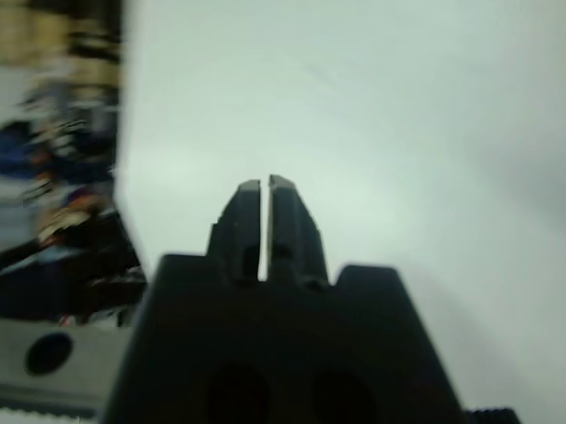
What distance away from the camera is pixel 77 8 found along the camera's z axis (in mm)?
1635

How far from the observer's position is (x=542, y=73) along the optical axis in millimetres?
122

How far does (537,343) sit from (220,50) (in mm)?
312

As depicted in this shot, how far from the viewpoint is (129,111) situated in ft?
1.478

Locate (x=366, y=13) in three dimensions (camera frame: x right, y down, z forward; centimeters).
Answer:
(4.9, -11.7, 16.4)

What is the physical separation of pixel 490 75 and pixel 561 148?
45 mm

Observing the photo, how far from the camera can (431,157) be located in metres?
0.158

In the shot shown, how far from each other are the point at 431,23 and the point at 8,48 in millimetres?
3000

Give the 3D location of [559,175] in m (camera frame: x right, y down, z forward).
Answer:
(0.120, -0.016, 0.124)

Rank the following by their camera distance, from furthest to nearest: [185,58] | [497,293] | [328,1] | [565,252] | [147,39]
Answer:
[147,39]
[185,58]
[328,1]
[497,293]
[565,252]

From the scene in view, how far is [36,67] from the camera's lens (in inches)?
73.45

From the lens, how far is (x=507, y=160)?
0.447 feet

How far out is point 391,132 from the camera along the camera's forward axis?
170mm

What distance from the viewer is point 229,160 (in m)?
0.284

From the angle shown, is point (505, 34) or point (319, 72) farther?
point (319, 72)

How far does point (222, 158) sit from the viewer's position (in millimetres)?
292

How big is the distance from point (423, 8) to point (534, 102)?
0.071m

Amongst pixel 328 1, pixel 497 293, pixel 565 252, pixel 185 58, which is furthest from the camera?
pixel 185 58

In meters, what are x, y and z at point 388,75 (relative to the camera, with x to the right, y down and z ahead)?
(0.061, -0.080, 0.165)

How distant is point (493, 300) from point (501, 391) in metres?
0.051

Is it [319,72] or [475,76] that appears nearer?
[475,76]

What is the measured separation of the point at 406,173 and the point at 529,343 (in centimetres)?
10.4

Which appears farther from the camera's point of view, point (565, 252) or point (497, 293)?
point (497, 293)
